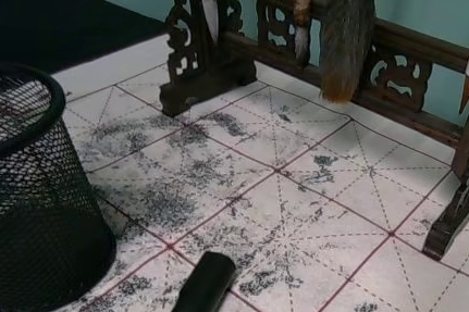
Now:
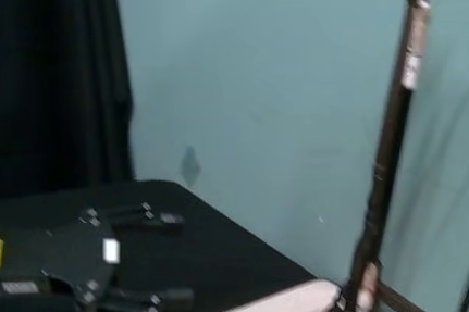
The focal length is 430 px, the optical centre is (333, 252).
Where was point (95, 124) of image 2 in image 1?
out of view
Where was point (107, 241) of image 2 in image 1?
out of view
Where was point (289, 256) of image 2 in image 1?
[145, 12]
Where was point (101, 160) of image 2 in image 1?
out of view
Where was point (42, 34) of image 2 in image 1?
out of view
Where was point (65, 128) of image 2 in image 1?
out of view
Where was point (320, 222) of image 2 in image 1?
out of view
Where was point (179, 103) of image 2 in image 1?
out of view
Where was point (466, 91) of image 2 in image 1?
out of view
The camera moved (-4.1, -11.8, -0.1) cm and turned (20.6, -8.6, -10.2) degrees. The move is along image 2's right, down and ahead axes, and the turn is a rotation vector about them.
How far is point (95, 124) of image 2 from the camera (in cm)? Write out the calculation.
Match in image 1: out of view, so can't triangulate
Depth by eye ≈ 81.1 cm
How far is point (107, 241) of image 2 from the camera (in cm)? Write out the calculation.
Match in image 1: out of view, so can't triangulate
Depth by eye ≈ 31.3 cm
